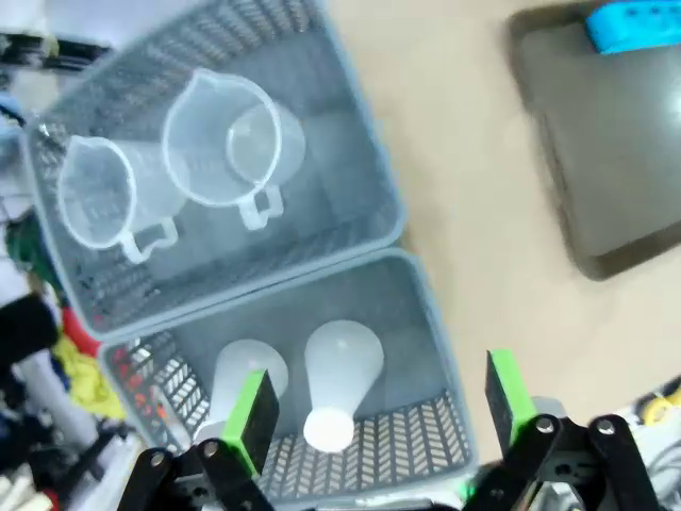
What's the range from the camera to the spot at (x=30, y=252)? Looks like 1.212 metres.
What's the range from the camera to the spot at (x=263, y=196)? Looks like 0.378 metres.
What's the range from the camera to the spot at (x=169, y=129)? Looks like 0.265 metres.
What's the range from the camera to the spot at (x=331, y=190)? Looks like 0.374 metres.
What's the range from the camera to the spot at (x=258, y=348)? Looks like 0.406 metres.
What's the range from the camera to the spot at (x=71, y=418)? Looks like 1.658 metres.
